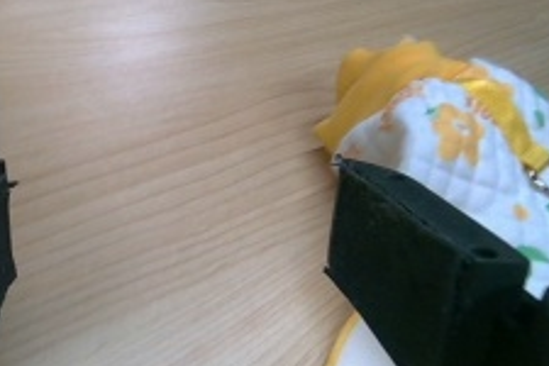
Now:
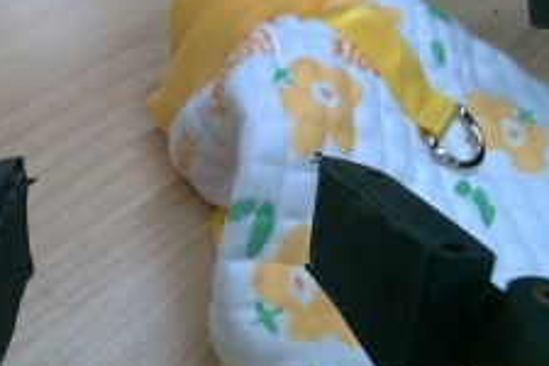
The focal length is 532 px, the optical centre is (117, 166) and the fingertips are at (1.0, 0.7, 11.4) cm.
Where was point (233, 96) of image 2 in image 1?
[398, 119]
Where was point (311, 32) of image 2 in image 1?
[449, 90]
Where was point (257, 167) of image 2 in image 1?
[415, 161]
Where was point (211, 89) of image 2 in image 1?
[379, 115]
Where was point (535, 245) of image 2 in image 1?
out of view
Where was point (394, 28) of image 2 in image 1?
[508, 97]
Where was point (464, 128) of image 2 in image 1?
out of view
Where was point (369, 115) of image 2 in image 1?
[488, 147]
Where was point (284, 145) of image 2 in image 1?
[432, 151]
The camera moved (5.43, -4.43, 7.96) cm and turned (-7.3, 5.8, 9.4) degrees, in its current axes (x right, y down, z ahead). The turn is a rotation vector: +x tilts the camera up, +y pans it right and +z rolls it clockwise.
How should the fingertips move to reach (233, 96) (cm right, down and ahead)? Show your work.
Same point in image 1: (398, 119)
Lens distortion: small
Without the rotation = (398, 119) rotated by (7.3, -5.8, -9.4) degrees = (322, 13)
Shift in x = 322 - 233 = 89 px
Pixels from centre = 322 - 117 = 205 px
Depth = (focal length * move right - pixels from centre * move ahead) / shift = (532 * 5.43 - 205 * 7.96) / 89 = (2888.76 - 1631.8) / 89 = 1256.96 / 89 = 14.1 cm
Right of the camera = (x - centre x) * depth / focal length = (233 - 117) * 14.1 / 532 = 3.1 cm
Down from the camera = (y - centre y) * depth / focal length = (96 - 166) * 14.1 / 532 = -1.9 cm
From the fingertips = (right, down, depth) - fingertips = (3.1, -1.9, 14.1) - (1.0, 0.7, 11.4) = (2.1, -2.6, 2.7) cm
Between the fingers? no
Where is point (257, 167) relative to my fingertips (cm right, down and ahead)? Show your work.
Same point in image 1: (415, 161)
Lens distortion: small
Without the rotation = (415, 161) rotated by (7.3, -5.8, -9.4) degrees = (342, 52)
Shift in y = 52 - 167 = -115 px
Pixels from centre = 52 - 166 = -114 px
Depth = (focal length * move down - pixels from centre * move ahead) / shift = (532 * (-4.43) - (-114) * 7.96) / (-115) = (-2356.76 - (-907.44)) / (-115) = -1449.32 / (-115) = 12.6 cm
Right of the camera = (x - centre x) * depth / focal length = (257 - 117) * 12.6 / 532 = 3.3 cm
Down from the camera = (y - centre y) * depth / focal length = (167 - 166) * 12.6 / 532 = 0.0 cm
From the fingertips = (right, down, depth) - fingertips = (3.3, 0.0, 12.6) - (1.0, 0.7, 11.4) = (2.3, -0.7, 1.2) cm
Between the fingers? maybe
